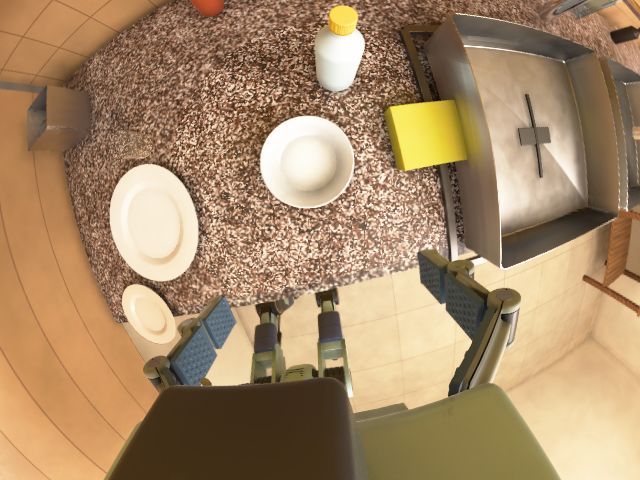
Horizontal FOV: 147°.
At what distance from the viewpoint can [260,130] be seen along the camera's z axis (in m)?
0.42

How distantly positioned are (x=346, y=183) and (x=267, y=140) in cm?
14.4

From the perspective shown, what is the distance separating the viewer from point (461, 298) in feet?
0.34

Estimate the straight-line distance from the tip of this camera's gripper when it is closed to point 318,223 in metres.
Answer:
0.30

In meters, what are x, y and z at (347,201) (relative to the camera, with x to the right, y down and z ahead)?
(0.050, -0.070, 0.451)

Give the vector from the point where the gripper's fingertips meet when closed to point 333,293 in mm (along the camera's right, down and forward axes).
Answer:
(53, 180, 819)

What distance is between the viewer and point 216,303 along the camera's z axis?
159 mm

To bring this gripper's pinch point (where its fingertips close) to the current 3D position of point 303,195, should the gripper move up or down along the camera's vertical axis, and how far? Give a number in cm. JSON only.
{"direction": "up", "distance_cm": 11.3}

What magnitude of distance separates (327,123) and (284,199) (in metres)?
0.14

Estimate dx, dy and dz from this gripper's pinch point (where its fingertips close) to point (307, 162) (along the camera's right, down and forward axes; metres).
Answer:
(-0.023, -0.172, 0.257)

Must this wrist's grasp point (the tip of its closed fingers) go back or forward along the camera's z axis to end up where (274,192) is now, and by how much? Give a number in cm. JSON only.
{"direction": "forward", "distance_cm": 22.5}

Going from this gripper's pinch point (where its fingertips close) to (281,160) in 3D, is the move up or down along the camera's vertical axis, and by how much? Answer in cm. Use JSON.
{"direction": "up", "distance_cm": 17.6}

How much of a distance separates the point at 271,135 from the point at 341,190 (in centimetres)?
14.3

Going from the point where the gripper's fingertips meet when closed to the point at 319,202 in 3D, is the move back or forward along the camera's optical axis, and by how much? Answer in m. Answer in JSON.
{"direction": "forward", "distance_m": 0.235}

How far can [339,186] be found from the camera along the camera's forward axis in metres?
0.41

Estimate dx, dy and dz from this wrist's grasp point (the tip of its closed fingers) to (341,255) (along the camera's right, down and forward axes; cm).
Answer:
(4.0, -0.6, 31.0)

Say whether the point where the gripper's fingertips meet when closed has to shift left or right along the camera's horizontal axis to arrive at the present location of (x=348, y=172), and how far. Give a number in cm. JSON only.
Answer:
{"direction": "right", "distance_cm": 4.5}

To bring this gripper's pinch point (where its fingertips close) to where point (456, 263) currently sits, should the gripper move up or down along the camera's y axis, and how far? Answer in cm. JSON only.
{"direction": "up", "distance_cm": 2.2}

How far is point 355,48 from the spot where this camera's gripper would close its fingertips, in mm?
295

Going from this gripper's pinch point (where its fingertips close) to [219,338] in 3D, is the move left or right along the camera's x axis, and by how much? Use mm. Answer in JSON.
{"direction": "left", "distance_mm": 67}
